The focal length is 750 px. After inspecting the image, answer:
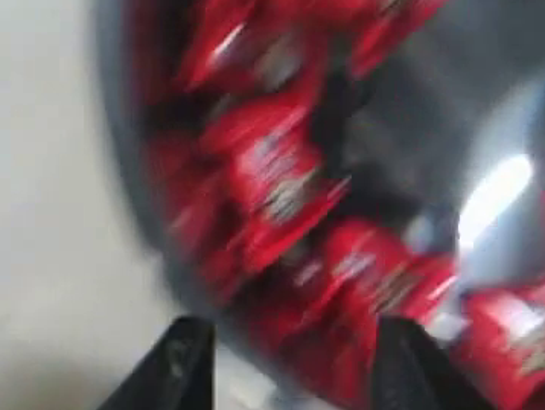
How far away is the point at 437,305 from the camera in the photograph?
0.666 feet

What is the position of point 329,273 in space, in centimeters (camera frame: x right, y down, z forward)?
(1.5, 1.8, 20.3)

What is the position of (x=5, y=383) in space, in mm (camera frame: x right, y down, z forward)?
(-78, 52, 226)

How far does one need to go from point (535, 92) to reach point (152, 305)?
4.85 inches

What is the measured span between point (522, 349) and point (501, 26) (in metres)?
0.086

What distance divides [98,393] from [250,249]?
2.81 inches

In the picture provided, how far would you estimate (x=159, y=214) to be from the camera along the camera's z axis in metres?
0.175

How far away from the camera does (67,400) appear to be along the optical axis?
0.742 feet

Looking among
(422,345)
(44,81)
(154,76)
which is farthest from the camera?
(44,81)

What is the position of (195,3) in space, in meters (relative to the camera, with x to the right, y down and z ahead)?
(-0.019, -0.051, 0.189)

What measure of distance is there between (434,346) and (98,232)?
13.4cm

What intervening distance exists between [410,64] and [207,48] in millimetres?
56

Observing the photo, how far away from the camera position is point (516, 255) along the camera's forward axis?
0.207m

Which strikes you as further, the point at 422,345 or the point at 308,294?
the point at 308,294

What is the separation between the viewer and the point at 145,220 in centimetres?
17.7

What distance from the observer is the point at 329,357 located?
187 mm

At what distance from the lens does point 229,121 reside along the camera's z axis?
0.196m

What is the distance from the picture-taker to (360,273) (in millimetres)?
202

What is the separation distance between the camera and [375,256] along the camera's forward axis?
20.4 cm

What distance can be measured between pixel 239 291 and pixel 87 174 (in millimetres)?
64

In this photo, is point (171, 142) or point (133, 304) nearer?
point (171, 142)

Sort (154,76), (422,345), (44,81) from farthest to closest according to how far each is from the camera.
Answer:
(44,81) > (154,76) > (422,345)
